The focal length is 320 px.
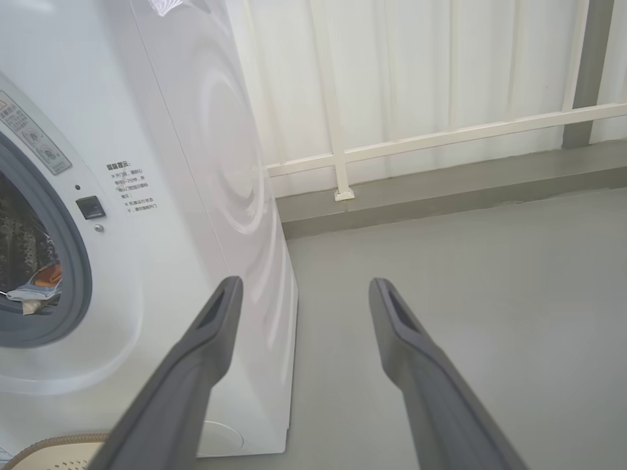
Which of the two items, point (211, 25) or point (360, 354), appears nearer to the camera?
point (211, 25)

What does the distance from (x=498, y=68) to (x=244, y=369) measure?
49.46 inches

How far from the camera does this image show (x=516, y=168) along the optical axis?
4.019 feet

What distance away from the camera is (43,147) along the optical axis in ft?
0.956

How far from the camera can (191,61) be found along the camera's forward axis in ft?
1.222

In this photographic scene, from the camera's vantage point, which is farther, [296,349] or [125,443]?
[296,349]

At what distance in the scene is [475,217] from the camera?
109.0 cm

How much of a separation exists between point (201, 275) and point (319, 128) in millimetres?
999

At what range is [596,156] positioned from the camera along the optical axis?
1.179 m

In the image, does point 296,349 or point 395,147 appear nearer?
point 296,349

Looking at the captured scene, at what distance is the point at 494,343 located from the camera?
638 mm

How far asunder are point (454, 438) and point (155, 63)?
344 mm

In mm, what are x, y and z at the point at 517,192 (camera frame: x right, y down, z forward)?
(687, -141, 1121)

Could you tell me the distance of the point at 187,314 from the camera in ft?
1.148

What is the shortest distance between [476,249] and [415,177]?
18.66 inches

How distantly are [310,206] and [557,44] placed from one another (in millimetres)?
973

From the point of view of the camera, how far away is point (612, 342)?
588 millimetres

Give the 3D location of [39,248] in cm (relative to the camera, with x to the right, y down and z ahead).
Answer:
(-62.0, 2.9, 68.7)

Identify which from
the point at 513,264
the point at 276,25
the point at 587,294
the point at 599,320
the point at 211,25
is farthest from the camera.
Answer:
the point at 276,25

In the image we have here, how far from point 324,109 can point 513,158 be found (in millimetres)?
762

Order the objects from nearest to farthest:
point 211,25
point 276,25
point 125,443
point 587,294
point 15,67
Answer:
point 125,443
point 15,67
point 211,25
point 587,294
point 276,25

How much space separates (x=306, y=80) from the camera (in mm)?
1143

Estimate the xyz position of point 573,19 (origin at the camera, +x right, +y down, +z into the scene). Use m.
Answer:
(0.822, -0.682, 1.071)
